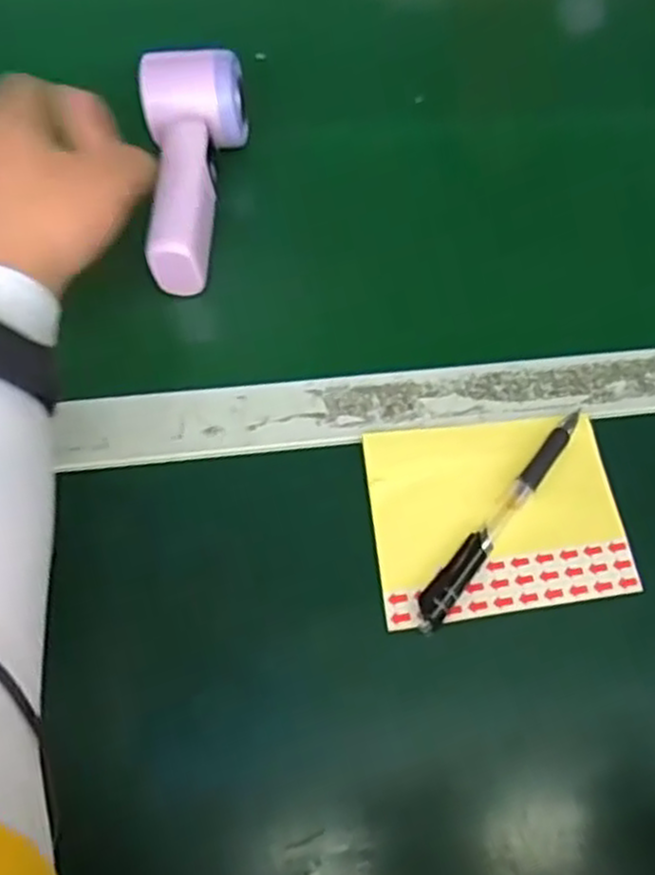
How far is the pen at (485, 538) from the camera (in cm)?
37.3
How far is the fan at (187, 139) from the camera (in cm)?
44.9
